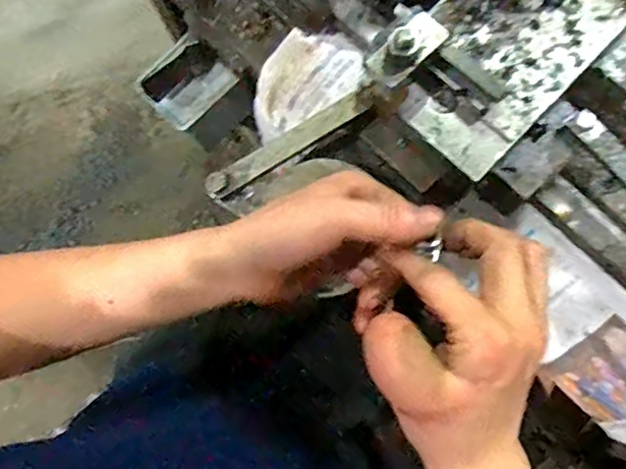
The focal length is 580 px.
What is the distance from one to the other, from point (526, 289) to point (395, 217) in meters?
0.073

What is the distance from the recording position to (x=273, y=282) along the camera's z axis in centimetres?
31.2

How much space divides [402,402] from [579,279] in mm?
339

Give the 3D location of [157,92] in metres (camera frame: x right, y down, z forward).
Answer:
(-0.177, -0.165, 0.667)

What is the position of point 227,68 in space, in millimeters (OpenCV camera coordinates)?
(-100, -197, 681)

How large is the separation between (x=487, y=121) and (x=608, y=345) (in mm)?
272

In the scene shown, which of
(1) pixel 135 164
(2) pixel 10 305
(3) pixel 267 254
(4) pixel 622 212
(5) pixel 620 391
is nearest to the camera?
(3) pixel 267 254

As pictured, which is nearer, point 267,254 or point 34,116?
point 267,254

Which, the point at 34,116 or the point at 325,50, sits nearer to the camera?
the point at 325,50

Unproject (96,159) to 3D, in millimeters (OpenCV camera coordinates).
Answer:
(-514, -184, 1412)

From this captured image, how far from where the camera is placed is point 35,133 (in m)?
1.418

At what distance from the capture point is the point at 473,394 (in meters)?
0.263

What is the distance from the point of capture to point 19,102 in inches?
56.72

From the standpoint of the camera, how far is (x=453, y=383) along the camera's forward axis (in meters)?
0.265

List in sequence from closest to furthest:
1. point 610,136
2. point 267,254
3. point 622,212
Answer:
point 267,254 → point 610,136 → point 622,212

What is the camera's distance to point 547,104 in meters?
0.401

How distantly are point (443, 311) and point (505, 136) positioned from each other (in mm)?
176

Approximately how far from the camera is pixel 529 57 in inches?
15.97

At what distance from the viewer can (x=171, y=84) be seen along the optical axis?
2.197ft

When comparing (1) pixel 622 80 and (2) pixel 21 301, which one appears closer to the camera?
(2) pixel 21 301

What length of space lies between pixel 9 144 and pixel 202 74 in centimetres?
93.5

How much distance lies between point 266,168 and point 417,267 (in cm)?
17.4

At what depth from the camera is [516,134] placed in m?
0.397
